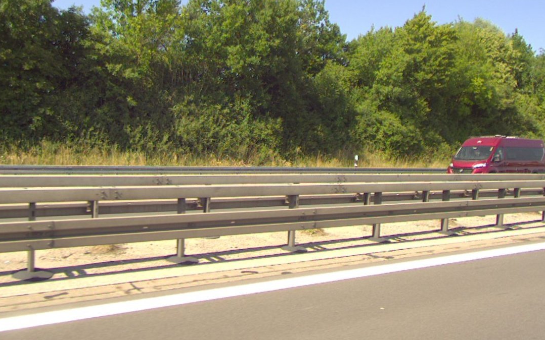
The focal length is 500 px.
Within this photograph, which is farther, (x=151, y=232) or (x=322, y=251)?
(x=322, y=251)

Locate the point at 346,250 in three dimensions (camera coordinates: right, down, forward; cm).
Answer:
(110, 119, 803)

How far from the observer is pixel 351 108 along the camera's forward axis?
3693 centimetres

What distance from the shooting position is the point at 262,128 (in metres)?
30.2

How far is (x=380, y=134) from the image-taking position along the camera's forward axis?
37.3 metres

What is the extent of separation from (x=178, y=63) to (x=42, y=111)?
10.3m

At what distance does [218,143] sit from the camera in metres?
27.9

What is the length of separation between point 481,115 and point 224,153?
29.6 metres

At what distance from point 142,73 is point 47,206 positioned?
21.7 metres

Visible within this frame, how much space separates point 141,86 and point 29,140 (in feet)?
24.7

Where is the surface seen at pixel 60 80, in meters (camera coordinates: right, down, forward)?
(-11.28, -4.61, 25.14)

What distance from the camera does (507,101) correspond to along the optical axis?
165ft

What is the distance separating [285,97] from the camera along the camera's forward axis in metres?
33.1

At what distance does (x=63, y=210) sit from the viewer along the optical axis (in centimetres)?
720

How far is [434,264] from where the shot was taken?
24.4 ft

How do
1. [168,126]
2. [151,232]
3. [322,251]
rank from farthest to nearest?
[168,126], [322,251], [151,232]

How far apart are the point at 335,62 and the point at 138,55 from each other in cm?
1678

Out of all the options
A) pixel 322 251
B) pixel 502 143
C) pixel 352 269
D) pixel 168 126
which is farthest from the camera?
pixel 502 143

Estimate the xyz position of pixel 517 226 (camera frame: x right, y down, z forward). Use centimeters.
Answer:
(509, 114, 1149)

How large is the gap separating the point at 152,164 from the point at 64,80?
28.3 ft

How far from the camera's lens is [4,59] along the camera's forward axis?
21.7 meters

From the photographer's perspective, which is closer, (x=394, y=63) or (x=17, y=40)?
(x=17, y=40)

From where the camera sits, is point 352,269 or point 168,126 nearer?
point 352,269
